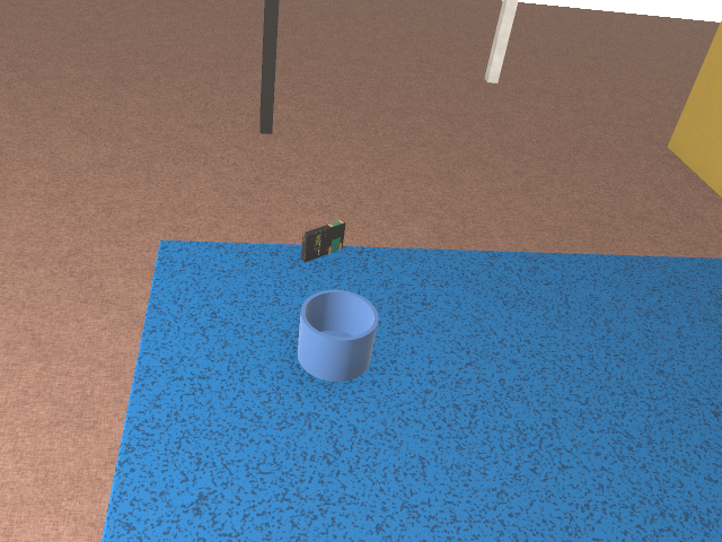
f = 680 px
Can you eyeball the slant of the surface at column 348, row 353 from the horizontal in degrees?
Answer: 89 deg
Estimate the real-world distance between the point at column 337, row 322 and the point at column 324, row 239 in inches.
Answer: 5.4 inches
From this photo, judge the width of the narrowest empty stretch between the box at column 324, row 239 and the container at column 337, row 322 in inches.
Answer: 4.7 inches
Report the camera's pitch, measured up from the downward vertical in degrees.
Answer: 54 deg
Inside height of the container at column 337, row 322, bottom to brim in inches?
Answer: 1.9 inches
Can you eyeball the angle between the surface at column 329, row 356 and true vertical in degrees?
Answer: 1 deg
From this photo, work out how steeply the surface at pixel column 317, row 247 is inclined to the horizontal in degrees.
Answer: 90 deg
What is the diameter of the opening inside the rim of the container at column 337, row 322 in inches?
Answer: 2.6 inches
